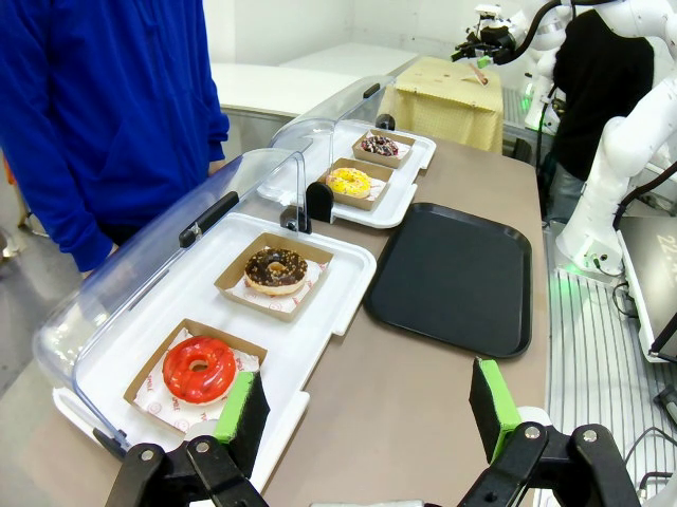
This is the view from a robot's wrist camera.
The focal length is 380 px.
### Does the surface at x=460, y=218 fall at a range of less than 20 inches from the camera?
Nope

### How far does the red-iced donut at x=199, y=368 lie from the point of view of this shot? Use inches.
16.9

### Guess how far the surface at x=597, y=402 is from the lens. Use inches.
22.2

